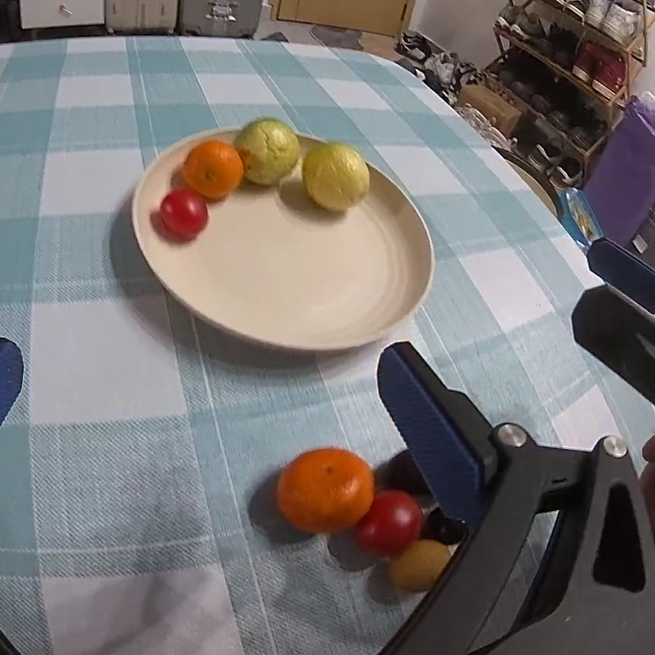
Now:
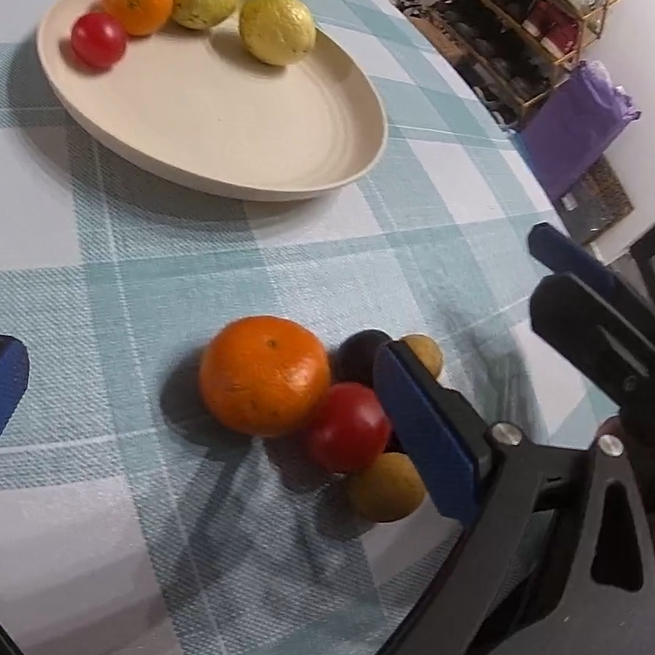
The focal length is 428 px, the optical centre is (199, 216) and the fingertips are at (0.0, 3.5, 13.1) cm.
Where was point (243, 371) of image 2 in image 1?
[306, 489]
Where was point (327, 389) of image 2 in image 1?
[371, 498]
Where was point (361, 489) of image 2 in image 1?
[399, 568]
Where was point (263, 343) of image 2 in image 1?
[322, 470]
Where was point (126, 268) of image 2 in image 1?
[220, 413]
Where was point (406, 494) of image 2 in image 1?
[432, 568]
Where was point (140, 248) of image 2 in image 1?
[231, 396]
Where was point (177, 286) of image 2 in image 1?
[261, 424]
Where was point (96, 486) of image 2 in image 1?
[197, 571]
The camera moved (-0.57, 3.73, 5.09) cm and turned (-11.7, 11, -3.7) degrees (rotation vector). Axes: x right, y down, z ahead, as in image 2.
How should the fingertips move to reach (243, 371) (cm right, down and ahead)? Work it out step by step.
Match in image 1: (306, 489)
Lens distortion: too large to triangulate
Depth by eye: about 12.4 cm
Right of the camera: about 1.3 cm
Down from the camera: about 4.7 cm
Offset = (right, down, depth) - fingertips = (1.3, 4.7, 12.4) - (0.0, 3.5, 13.1) = (1.3, 1.2, -0.7) cm
Between the fingers? maybe
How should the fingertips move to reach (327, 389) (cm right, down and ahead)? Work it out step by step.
Match in image 1: (371, 498)
Lens distortion: too large to triangulate
Depth by eye: about 13.1 cm
Right of the camera: about 4.3 cm
Down from the camera: about 5.8 cm
Offset = (right, down, depth) - fingertips = (4.3, 5.8, 13.1) - (0.0, 3.5, 13.1) = (4.3, 2.3, 0.0) cm
Between the fingers? no
